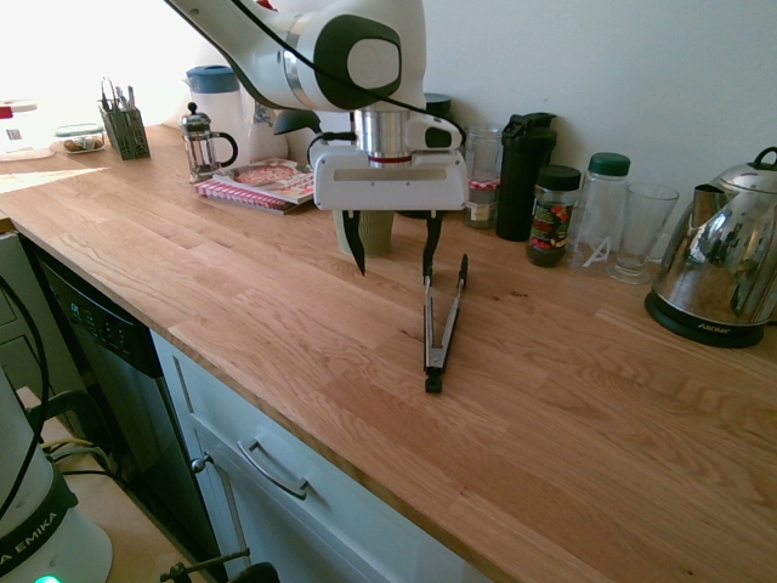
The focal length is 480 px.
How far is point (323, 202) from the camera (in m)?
0.621
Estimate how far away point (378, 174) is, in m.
0.603
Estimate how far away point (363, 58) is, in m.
0.464
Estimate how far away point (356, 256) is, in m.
0.660
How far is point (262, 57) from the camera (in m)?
0.499
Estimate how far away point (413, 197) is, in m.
0.610
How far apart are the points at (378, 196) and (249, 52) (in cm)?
21.4
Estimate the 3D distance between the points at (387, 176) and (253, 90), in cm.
18.3
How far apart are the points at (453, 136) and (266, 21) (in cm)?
23.5
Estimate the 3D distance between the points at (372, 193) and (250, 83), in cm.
18.7
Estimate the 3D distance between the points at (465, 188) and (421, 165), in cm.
6.1
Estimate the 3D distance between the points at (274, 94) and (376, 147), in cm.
12.6
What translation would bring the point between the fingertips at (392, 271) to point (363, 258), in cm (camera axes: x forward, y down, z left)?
-1.5, -1.8, 4.0
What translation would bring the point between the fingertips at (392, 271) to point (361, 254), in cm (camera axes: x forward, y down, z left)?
-2.0, -2.2, 4.3
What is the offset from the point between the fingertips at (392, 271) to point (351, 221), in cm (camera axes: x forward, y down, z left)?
-4.0, -6.4, 5.5
